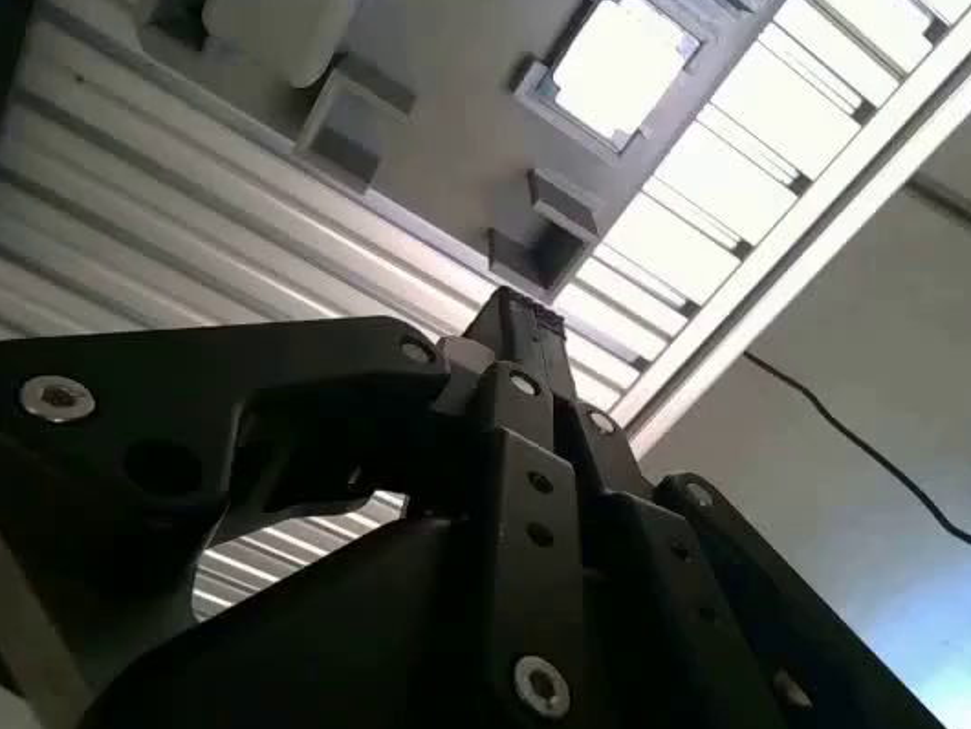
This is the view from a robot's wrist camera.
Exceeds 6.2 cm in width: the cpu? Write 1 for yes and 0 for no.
0

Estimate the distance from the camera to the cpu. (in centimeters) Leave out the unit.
29.1

